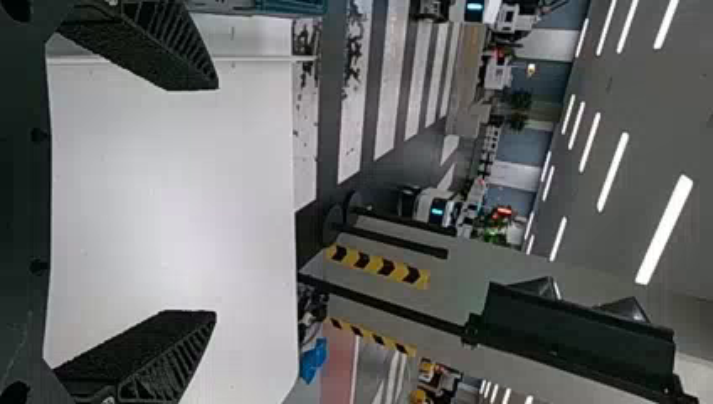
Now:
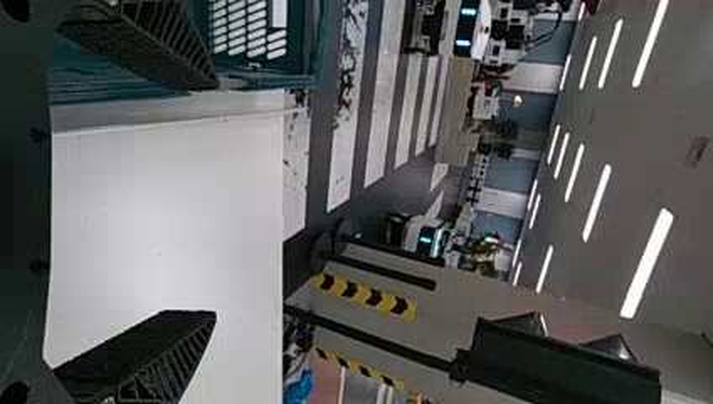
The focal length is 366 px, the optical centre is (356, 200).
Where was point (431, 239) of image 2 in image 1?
[442, 211]
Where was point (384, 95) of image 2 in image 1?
[393, 64]
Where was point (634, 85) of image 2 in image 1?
[656, 47]
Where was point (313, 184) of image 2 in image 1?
[323, 155]
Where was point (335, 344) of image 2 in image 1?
[349, 313]
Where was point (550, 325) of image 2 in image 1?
[563, 289]
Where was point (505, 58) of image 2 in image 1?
[518, 24]
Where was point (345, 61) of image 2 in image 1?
[352, 28]
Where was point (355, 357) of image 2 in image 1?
[369, 326]
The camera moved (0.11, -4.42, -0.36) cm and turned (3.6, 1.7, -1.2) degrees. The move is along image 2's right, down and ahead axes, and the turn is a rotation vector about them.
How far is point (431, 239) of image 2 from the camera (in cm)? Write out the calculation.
In image 1: (442, 211)
Lens distortion: small
With the camera's turn undone = (442, 211) rotated by (-3.6, -1.7, 1.2) degrees = (430, 236)
Disparity in y = 236 - 239 = -3 px, too small to triangulate
Depth by eye ≈ 418.5 cm
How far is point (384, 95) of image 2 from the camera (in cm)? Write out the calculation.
In image 1: (393, 64)
Lens distortion: small
With the camera's turn undone = (393, 64) rotated by (-3.6, -1.7, 1.2) degrees = (384, 91)
Disparity in y = 91 - 95 = -4 px, too small to triangulate
Depth by eye ≈ 334.1 cm
